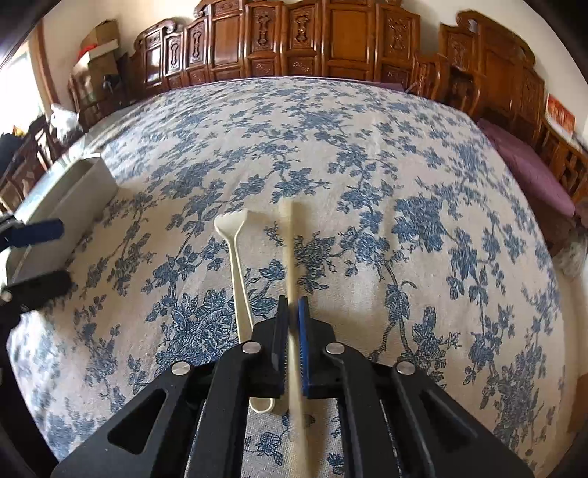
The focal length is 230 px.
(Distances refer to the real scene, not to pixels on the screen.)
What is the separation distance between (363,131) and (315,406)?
0.30 m

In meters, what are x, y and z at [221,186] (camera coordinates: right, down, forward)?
(-0.067, -0.059, 0.203)

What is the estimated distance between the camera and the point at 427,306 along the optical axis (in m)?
0.12

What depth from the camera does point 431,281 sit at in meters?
0.13

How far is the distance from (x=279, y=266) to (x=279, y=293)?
2.0 cm

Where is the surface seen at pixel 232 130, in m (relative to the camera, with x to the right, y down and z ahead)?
(-0.085, -0.165, 0.278)

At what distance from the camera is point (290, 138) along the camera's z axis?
0.822 feet

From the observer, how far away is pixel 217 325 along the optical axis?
0.13m

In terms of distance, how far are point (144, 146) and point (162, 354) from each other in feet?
1.14

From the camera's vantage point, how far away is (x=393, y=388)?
6.1 cm

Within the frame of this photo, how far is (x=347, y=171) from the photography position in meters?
0.21

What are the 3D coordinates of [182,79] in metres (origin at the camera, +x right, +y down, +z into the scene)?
(-0.752, -1.152, 1.094)

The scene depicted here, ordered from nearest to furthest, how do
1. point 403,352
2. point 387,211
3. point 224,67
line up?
point 403,352 < point 387,211 < point 224,67

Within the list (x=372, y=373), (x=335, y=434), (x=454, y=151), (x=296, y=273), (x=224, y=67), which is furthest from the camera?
(x=224, y=67)

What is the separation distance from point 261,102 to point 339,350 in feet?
1.37

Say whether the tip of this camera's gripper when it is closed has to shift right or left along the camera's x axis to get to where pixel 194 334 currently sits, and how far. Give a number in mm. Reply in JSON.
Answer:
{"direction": "left", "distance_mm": 61}

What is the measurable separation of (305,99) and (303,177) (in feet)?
0.82

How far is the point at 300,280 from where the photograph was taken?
0.465 ft

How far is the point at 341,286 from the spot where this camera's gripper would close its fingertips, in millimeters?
33

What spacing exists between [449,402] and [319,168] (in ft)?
0.68

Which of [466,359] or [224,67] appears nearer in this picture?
[466,359]

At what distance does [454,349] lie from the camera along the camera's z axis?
0.10 m

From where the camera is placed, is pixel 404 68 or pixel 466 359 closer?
pixel 466 359

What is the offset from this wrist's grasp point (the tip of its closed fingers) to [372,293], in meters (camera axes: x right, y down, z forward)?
(0.048, -0.009, 0.004)

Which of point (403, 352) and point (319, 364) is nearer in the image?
point (319, 364)

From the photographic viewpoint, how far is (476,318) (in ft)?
0.37

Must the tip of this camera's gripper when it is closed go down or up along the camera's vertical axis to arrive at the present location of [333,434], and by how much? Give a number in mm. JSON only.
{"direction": "down", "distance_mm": 59}
